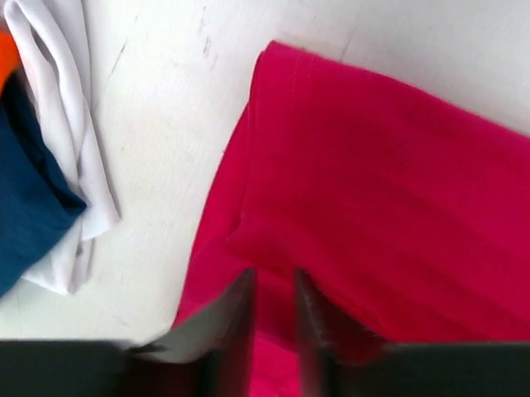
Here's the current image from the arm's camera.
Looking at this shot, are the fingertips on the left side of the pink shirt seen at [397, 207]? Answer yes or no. yes
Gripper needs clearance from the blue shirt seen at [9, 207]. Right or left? right
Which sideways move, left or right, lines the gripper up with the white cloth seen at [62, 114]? left
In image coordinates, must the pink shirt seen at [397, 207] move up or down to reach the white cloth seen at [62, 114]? up
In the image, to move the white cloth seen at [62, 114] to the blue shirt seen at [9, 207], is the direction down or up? down
